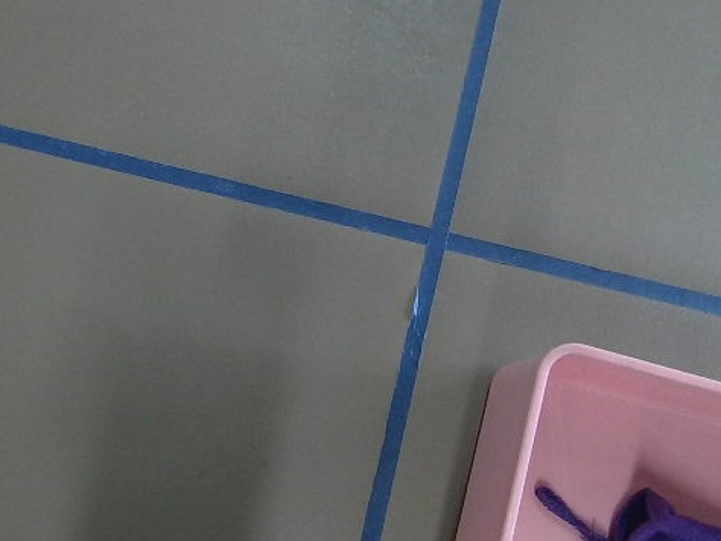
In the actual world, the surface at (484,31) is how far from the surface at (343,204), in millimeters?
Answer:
132 millimetres
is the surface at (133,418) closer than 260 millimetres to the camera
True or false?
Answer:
False
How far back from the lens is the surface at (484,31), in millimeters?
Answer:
408 millimetres
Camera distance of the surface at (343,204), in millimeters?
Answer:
392 millimetres
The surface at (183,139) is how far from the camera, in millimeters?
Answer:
389 millimetres
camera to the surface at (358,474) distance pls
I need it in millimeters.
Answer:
379 millimetres
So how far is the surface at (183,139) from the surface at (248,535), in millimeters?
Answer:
218 millimetres
